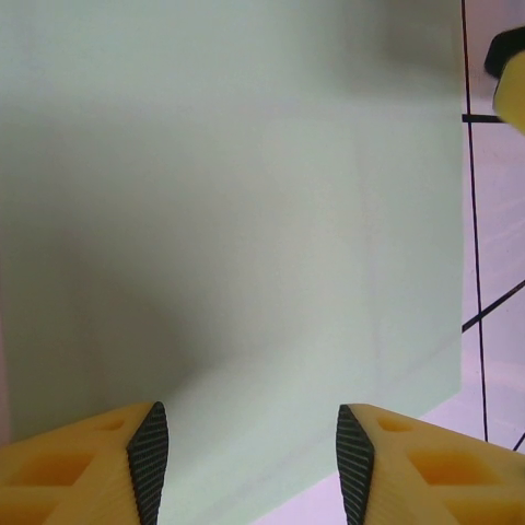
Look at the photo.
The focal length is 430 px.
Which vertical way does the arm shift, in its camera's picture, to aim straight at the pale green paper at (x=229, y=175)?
Up.
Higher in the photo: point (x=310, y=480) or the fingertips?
The fingertips.
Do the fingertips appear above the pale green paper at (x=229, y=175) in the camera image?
No.
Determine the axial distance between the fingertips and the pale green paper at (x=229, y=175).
Approx. 4.1 cm.
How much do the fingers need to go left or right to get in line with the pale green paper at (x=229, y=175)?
0.6 cm to the left.
